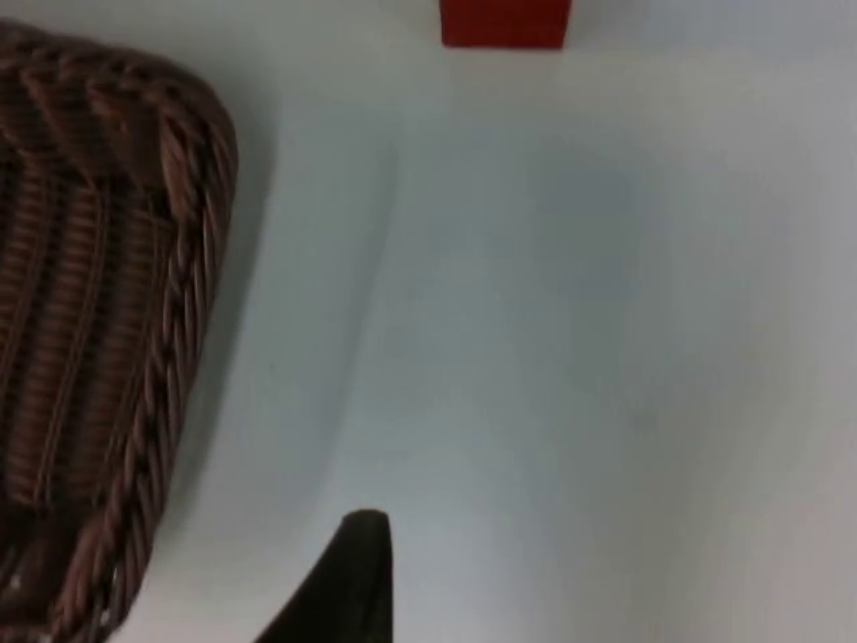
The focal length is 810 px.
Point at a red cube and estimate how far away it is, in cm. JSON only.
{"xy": [505, 23], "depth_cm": 29.8}
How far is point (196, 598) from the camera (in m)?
0.306
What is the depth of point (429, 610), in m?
0.300
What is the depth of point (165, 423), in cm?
25.8
